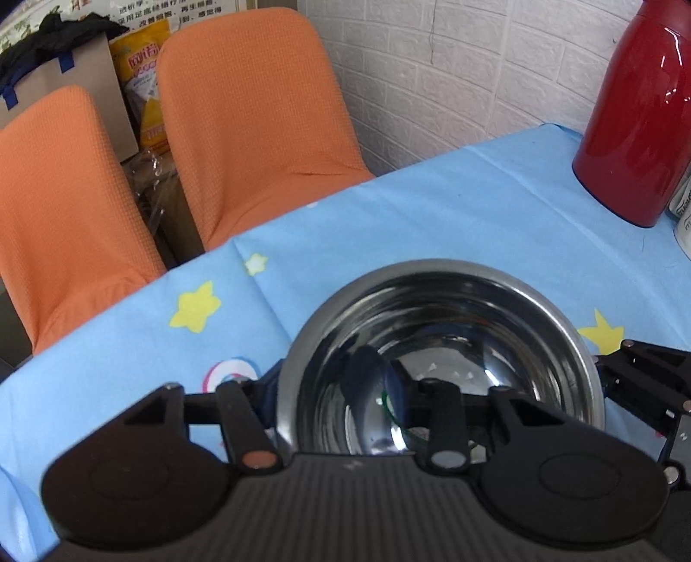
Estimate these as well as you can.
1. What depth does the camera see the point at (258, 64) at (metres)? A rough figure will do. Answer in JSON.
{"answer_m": 0.49}
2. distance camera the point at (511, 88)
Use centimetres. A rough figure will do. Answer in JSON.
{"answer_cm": 41}
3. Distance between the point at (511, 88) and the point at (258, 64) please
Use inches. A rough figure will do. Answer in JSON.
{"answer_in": 18}
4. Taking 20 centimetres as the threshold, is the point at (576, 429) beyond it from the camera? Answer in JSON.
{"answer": false}
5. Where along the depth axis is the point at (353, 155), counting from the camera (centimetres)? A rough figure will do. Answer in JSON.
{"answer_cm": 68}
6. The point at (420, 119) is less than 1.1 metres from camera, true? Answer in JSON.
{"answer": true}
